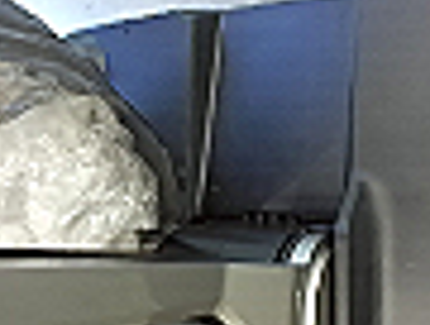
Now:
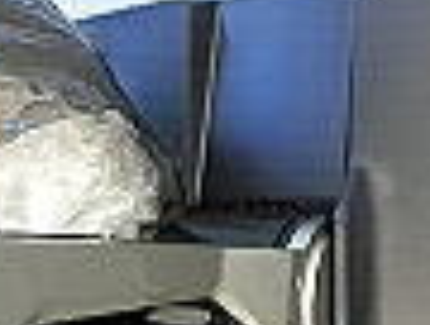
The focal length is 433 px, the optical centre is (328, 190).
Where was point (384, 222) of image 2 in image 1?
[385, 236]
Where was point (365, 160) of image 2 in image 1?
[366, 174]
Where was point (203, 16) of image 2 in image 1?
[207, 26]
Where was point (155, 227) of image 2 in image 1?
[155, 238]
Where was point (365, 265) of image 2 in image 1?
[366, 279]
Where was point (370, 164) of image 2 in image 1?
[371, 179]
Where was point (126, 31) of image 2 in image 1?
[128, 41]
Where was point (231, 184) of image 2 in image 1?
[232, 194]
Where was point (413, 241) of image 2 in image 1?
[414, 255]
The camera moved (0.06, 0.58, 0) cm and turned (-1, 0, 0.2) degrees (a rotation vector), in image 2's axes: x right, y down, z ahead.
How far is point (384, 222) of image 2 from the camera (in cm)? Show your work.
Same point in image 1: (385, 236)
Lens distortion: small
Corrected for the turn = (385, 236) rotated by (1, 0, -0.2) degrees = (385, 228)
Disparity in y = 228 - 222 = 6 px, too small to triangulate
Depth ~ 38.1 cm
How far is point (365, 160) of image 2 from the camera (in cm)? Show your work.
Same point in image 1: (366, 174)
Lens distortion: small
Corrected for the turn = (366, 174) rotated by (1, 0, -0.2) degrees = (366, 166)
Disparity in y = 166 - 160 = 6 px, too small to triangulate
Depth ~ 38.8 cm
